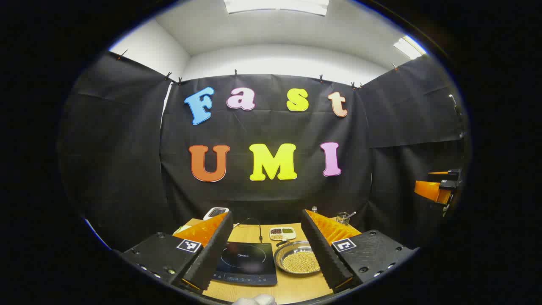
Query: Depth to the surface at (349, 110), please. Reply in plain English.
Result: Its depth is about 100.1 cm.
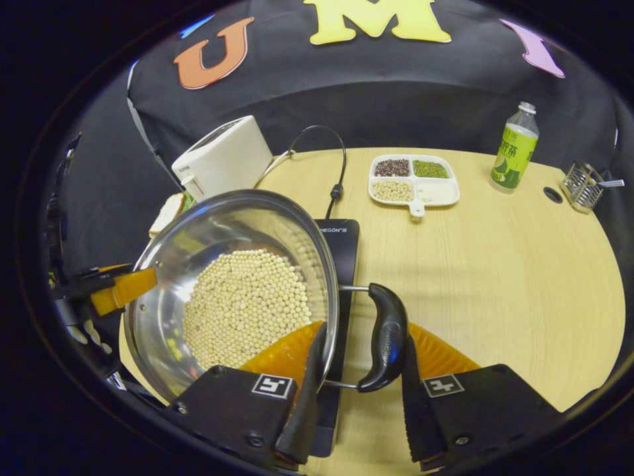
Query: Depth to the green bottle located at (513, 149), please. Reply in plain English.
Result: Its depth is about 20.4 cm.
